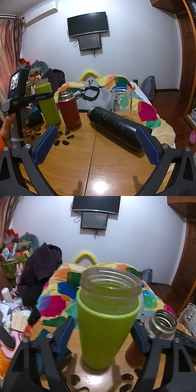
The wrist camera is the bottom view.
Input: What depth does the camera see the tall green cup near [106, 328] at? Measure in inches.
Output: Close to 2.8 in.
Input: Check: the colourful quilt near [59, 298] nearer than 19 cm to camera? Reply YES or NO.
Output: NO
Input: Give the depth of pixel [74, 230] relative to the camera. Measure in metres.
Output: Maybe 1.217 m.
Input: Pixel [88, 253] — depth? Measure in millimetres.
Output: Pixel [88, 253] sits about 1470 mm away.
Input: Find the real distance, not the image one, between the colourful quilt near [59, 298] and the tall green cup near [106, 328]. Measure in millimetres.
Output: 442 mm
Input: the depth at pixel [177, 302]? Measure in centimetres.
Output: Roughly 146.3 cm.
